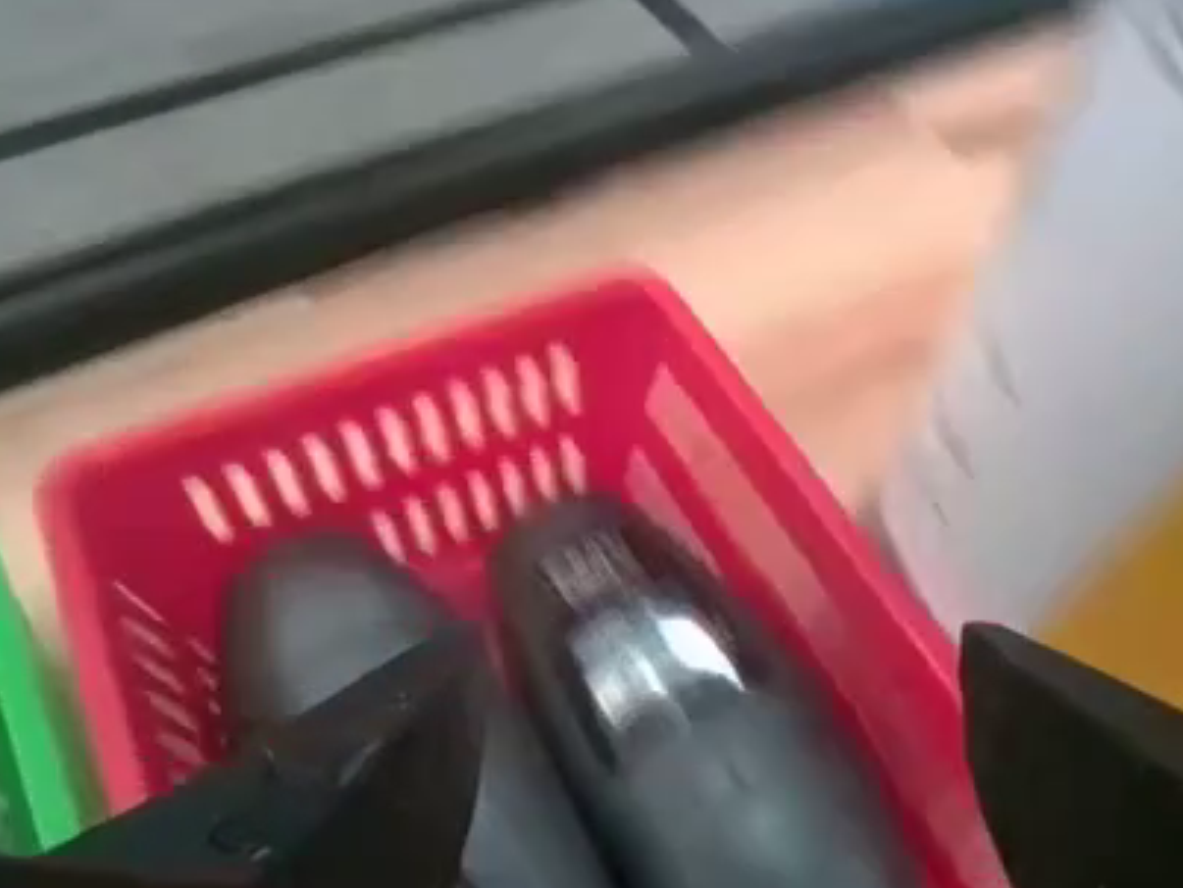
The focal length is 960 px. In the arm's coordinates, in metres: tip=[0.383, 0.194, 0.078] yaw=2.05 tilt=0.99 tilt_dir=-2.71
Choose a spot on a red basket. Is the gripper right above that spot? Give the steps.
Red basket: at (410, 419)
Going straight down, the gripper lands at: (698, 795)
Gap right in the image ~ -0.052 m
Gap up in the image ~ 0.067 m
Image right, in the arm's axes = (cos(yaw), sin(yaw)) = (cos(2.05), sin(2.05)) = (-0.461, 0.887)
Image up, in the arm's axes = (-sin(yaw), cos(yaw)) = (-0.887, -0.461)
Move = gap right * image right + gap up * image up = -0.052 * (-0.461, 0.887) + 0.067 * (-0.887, -0.461) = (-0.035, -0.077) m
Target = tip + move = (0.383, 0.194) + (-0.035, -0.077) = (0.348, 0.117) m
Length of the move = sqrt((-0.035)**2 + (-0.077)**2) = 0.085 m
Lined up (within 0.02 m)? 0.085 >= 0.02, so no
